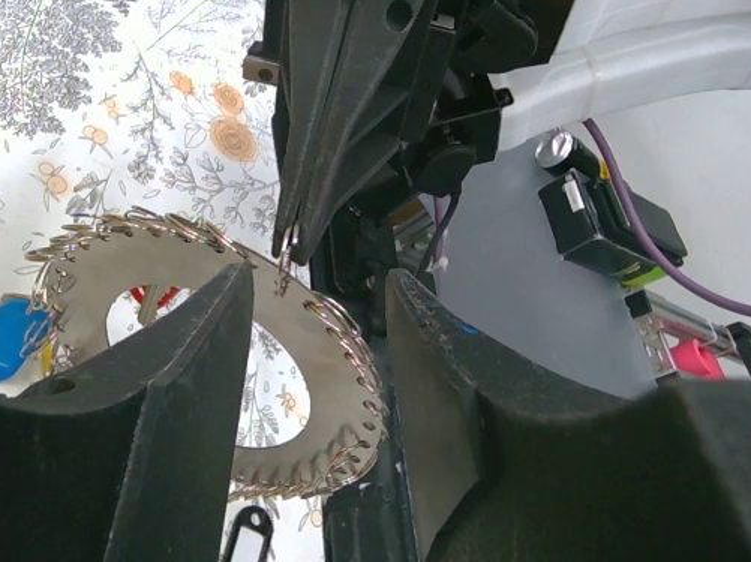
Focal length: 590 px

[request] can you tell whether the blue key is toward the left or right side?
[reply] left
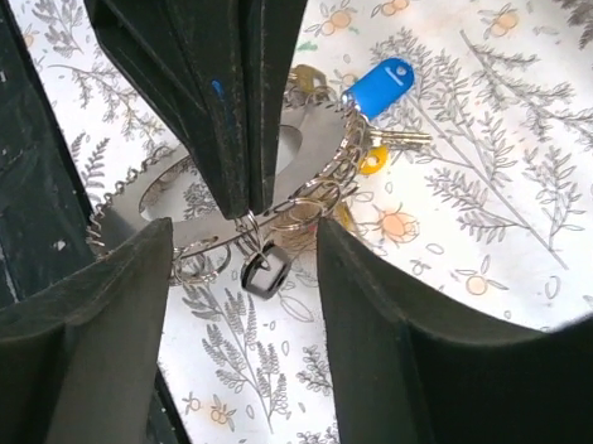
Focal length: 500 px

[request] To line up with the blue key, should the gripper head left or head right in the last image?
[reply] right
